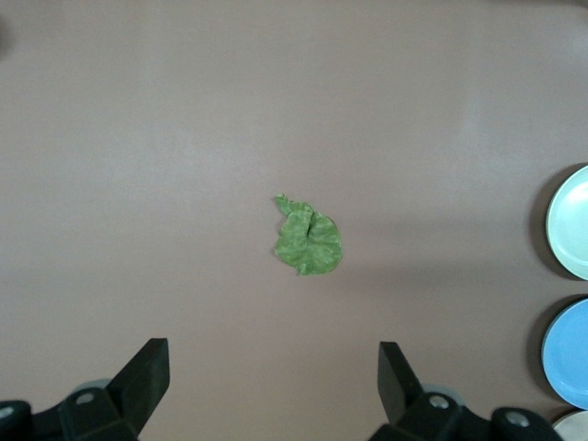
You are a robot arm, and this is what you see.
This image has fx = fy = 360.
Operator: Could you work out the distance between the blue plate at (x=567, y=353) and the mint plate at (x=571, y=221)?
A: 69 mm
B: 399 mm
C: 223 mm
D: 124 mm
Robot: C
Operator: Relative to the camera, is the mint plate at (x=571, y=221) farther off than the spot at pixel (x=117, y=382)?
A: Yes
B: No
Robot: A
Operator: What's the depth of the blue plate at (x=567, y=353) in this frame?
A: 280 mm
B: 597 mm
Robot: B
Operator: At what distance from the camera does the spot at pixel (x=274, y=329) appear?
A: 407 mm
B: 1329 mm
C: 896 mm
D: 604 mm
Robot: D
